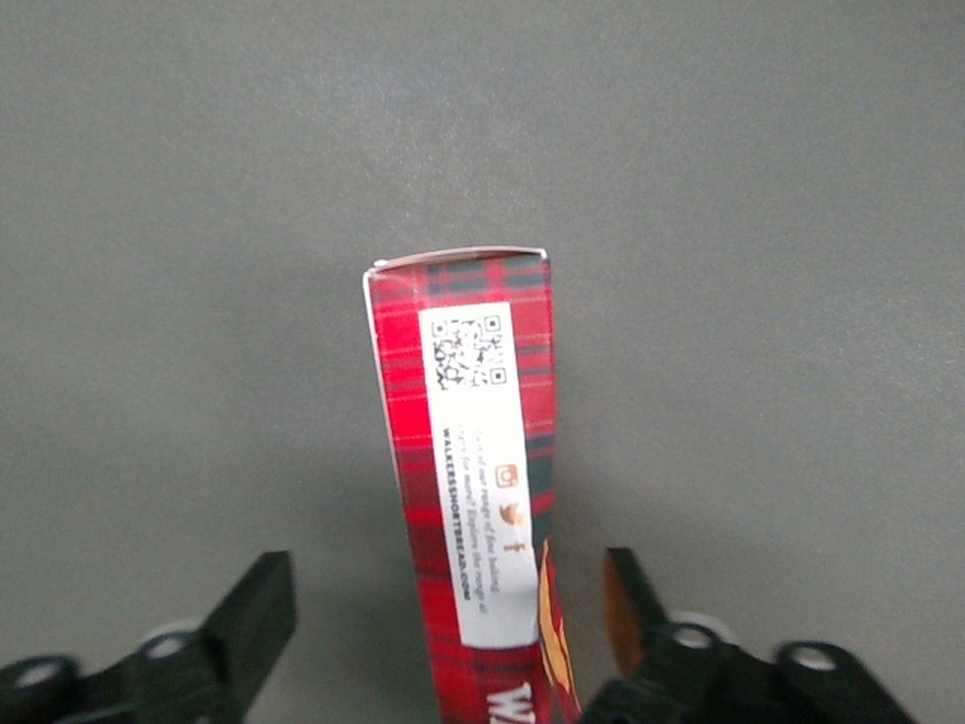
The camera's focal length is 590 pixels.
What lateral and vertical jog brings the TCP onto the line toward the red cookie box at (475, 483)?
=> right by 1.0 centimetres; up by 3.4 centimetres
